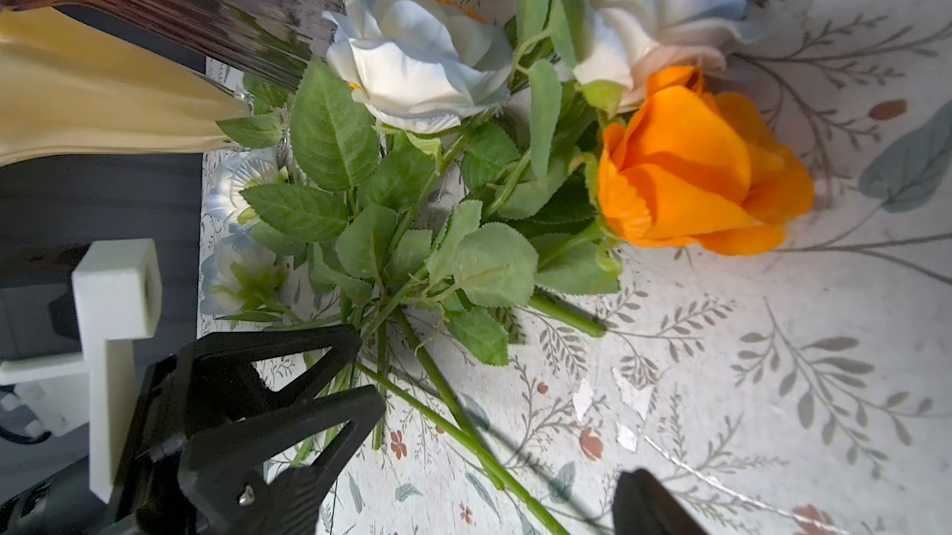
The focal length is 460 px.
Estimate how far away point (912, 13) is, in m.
0.136
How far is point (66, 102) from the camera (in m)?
0.350
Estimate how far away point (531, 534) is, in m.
0.228
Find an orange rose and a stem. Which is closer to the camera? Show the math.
Orange rose: at (701, 181), depth ≈ 13.3 cm
Stem: at (544, 304), depth ≈ 22.2 cm
Compare the depths: 13.3 < 22.2
Closer: orange rose
